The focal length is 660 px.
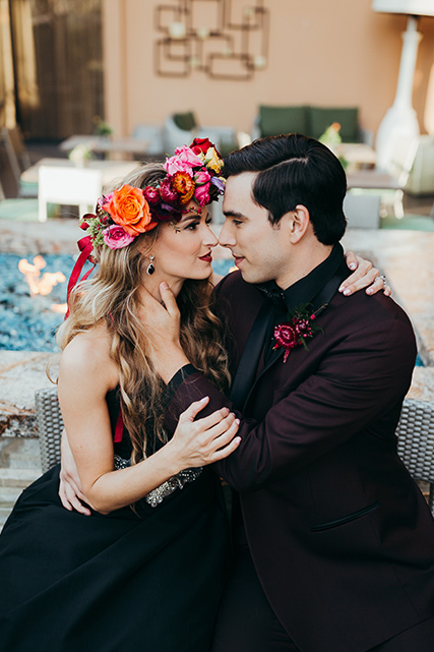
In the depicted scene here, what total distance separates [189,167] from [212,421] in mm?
605

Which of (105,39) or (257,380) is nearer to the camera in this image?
(257,380)

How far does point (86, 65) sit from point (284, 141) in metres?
12.5

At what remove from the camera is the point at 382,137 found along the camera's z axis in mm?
9320

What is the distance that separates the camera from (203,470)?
1703mm

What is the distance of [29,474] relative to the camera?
2.05 metres

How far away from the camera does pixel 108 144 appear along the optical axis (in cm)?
737

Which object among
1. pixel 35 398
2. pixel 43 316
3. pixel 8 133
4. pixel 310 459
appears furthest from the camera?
pixel 8 133

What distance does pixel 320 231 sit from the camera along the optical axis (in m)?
1.55

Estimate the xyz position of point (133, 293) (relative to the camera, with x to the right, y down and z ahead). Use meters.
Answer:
(-0.20, -0.08, 1.61)

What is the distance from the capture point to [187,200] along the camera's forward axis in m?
1.53

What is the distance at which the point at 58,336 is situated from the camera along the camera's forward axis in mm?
1677

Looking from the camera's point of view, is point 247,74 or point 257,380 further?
point 247,74

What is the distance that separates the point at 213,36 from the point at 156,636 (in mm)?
9379

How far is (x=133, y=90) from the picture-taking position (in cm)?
978

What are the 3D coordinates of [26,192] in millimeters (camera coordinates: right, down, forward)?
(-1689, -1183, 5862)

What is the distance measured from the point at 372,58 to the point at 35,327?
26.2 feet

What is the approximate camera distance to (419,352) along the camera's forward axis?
2.57 m

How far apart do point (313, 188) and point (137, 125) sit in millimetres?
8583

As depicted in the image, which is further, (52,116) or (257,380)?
(52,116)

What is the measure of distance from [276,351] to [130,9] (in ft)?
30.0

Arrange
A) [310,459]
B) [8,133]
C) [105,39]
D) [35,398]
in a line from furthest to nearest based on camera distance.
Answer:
[105,39] → [8,133] → [35,398] → [310,459]

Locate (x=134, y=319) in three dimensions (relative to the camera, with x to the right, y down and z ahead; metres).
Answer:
(-0.20, -0.01, 1.57)
